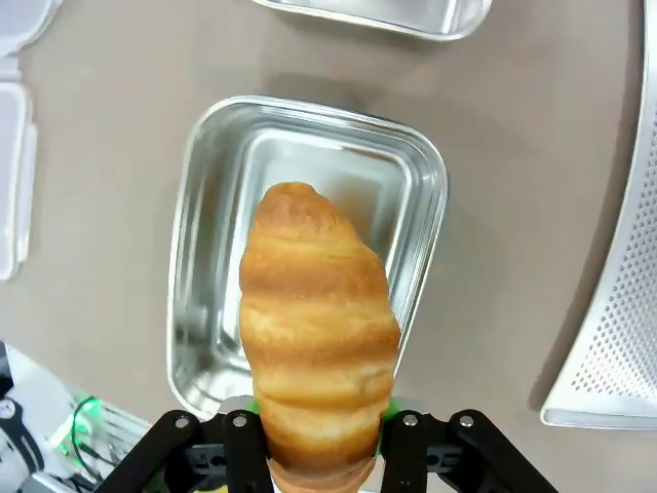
Operator: What is the depth value of the bread seen at x=318, y=317 (centimetres)? Reply in plain English.
Robot: The bread seen at x=318, y=317 sits 9.9 centimetres from the camera.
Operator: What is the depth value of point x=563, y=57 (centimetres)? Reply in plain English.
Robot: Point x=563, y=57 sits 17.9 centimetres from the camera.
Operator: What is the depth value of the steel airtight container seen at x=206, y=205 (centimetres)? Reply in plain English.
Robot: The steel airtight container seen at x=206, y=205 sits 20.0 centimetres from the camera.
Operator: What is the depth value of point x=568, y=333 (centimetres)? Reply in plain English.
Robot: Point x=568, y=333 sits 22.7 centimetres from the camera.
